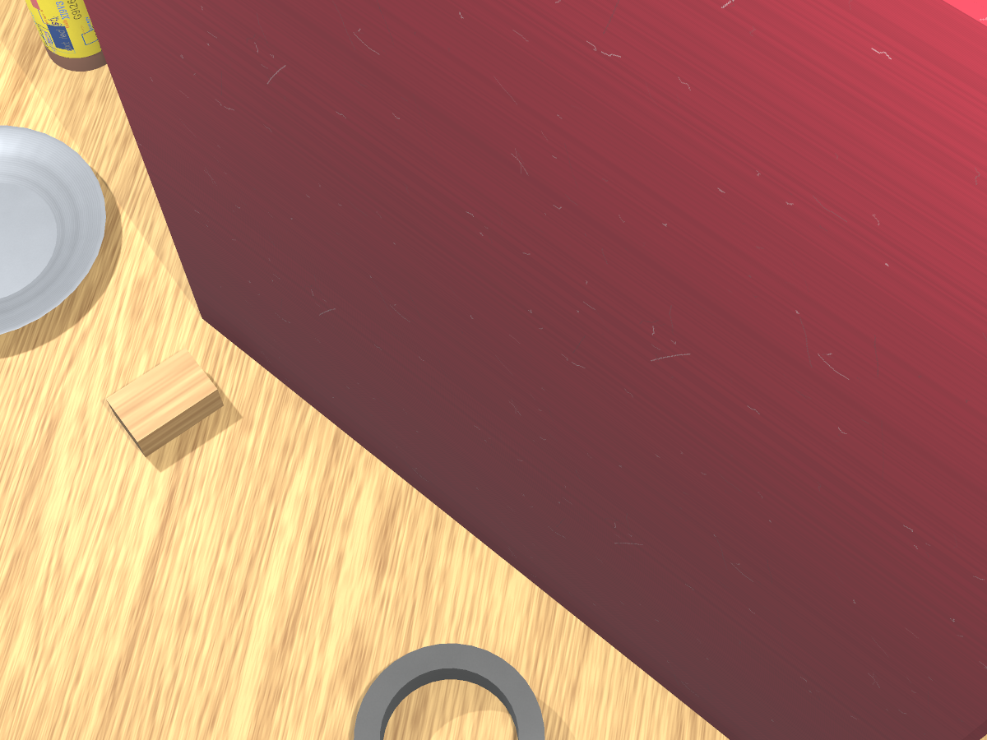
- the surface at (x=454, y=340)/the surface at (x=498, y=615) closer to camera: The surface at (x=454, y=340).
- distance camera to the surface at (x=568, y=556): 79.5cm.
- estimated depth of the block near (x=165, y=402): 90.7cm.
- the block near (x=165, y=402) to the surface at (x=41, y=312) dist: 10.7cm.
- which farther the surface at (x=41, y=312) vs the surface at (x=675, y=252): The surface at (x=41, y=312).
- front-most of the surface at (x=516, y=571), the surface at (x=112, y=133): The surface at (x=516, y=571).
